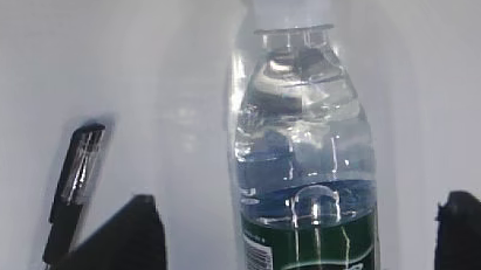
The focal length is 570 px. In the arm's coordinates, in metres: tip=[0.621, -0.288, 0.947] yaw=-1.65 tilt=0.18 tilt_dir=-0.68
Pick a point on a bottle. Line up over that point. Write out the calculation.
Bottle: at (303, 140)
Where the gripper would land: (264, 71)
Offset right in the picture ≈ 0.015 m
Offset up in the picture ≈ -0.026 m
Picture right, in the arm's axes = (cos(yaw), sin(yaw)) = (cos(-1.65), sin(-1.65)) = (-0.079, -0.997)
Picture up, in the arm's axes = (-sin(yaw), cos(yaw)) = (0.997, -0.079)
Move = offset right × picture right + offset up × picture up = 0.015 × (-0.079, -0.997) + (-0.026) × (0.997, -0.079) = (-0.027, -0.013) m
Goal = tip + move = (0.621, -0.288) + (-0.027, -0.013) = (0.594, -0.301) m
Length of the move = √((-0.027)² + (-0.013)²) = 0.030 m
Lined up already (within 0.02 m)? 0.030 ≥ 0.02, so no
